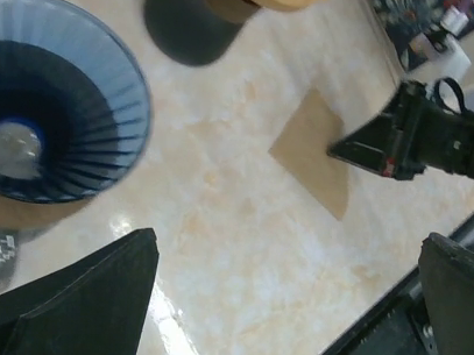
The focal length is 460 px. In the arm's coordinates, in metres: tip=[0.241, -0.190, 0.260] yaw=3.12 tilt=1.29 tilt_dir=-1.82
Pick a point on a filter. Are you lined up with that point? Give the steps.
Filter: pixel (28, 94)
Where the gripper would land if it went straight down: (82, 299)
Gap right in the image: about -0.070 m
Gap up in the image: about 0.096 m
Image right, in the arm's axes = (cos(yaw), sin(yaw)) = (cos(3.12), sin(3.12)) = (-1.000, 0.022)
Image up, in the arm's axes = (-sin(yaw), cos(yaw)) = (-0.022, -1.000)
Move = gap right * image right + gap up * image up = -0.070 * (-1.000, 0.022) + 0.096 * (-0.022, -1.000) = (0.068, -0.098) m
Goal = tip + move = (0.241, -0.190) + (0.068, -0.098) = (0.309, -0.288) m
Distance to move = sqrt(0.068^2 + (-0.098)^2) = 0.119 m
Lined up (within 0.02 m)? 0.119 >= 0.02, so no
